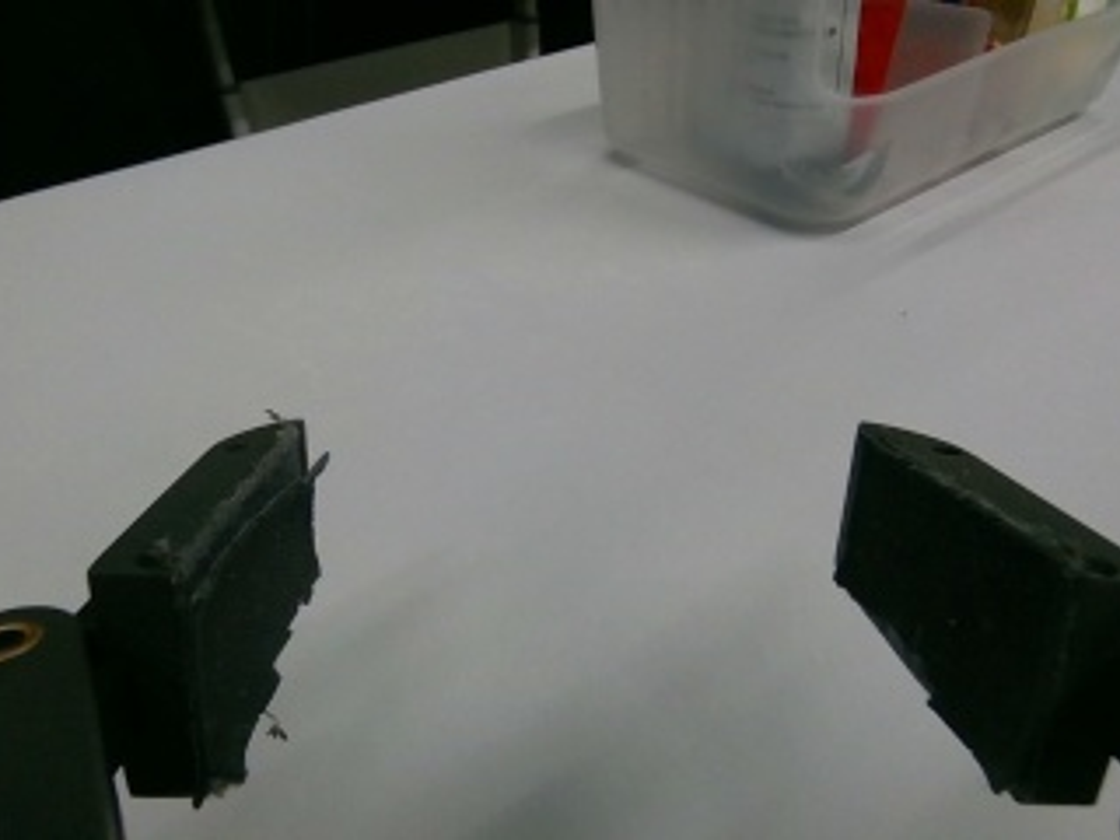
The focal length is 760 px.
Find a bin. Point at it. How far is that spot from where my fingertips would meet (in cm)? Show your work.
Where the fingertips would meet: at (575, 470), depth ≈ 11.4 cm
Bin: at (750, 148), depth ≈ 27.7 cm
Ahead = object depth - fingertip depth = 27.7 - 11.4 = 16.3 cm
Right of the fingertips ≈ 7.8 cm
Down from the fingertips ≈ -10.7 cm
Straight-line distance = √(ahead² + right² + down²) = √(16.3² + 7.8² + (-10.7)²) = 21.0 cm
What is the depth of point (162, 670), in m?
0.067
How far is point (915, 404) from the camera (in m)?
0.207
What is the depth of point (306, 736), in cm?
14.3
